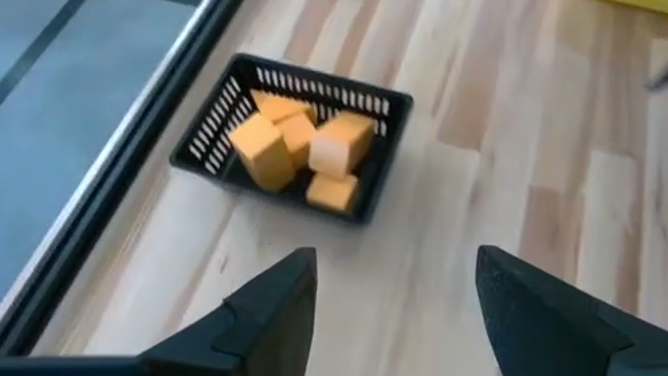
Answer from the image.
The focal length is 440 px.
closer: the spot at (x=663, y=255) or the spot at (x=184, y=22) = the spot at (x=663, y=255)
depth at the spot at (x=121, y=87) = 165.0 cm
est. distance the spot at (x=129, y=333) to the spot at (x=184, y=22) = 170.9 cm
the spot at (x=129, y=333) camera depth = 32.6 cm
viewer distance to the spot at (x=606, y=130) = 36.0 cm
